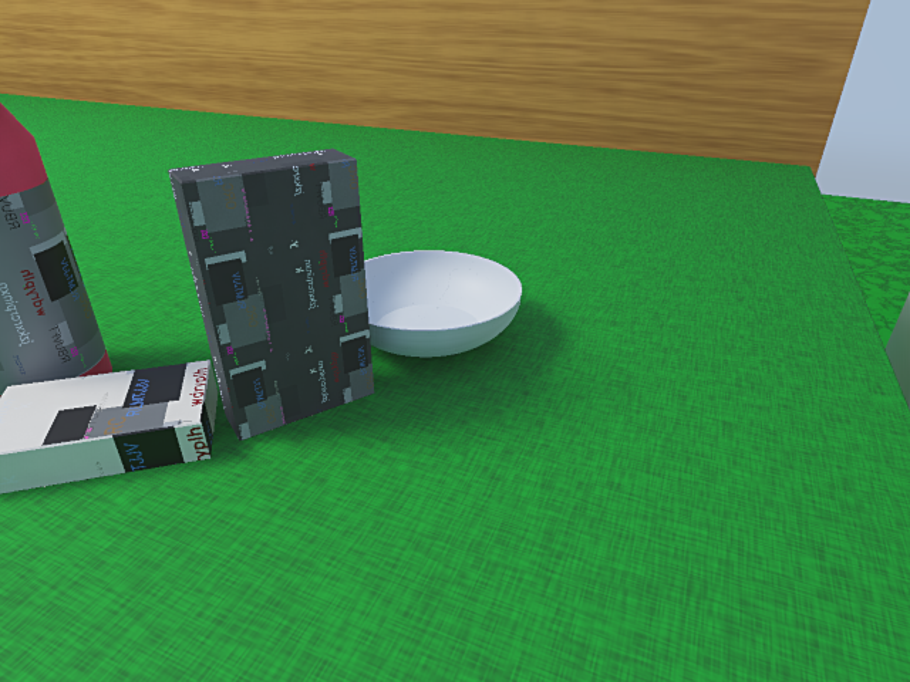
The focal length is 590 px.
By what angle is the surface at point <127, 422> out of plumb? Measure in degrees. 90°
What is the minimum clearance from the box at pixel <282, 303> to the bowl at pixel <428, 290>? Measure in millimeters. 5 millimeters
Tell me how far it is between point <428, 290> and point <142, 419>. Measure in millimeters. 225 millimeters
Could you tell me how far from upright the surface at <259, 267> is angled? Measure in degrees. 0°
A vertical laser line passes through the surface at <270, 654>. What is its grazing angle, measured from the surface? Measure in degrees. 90°
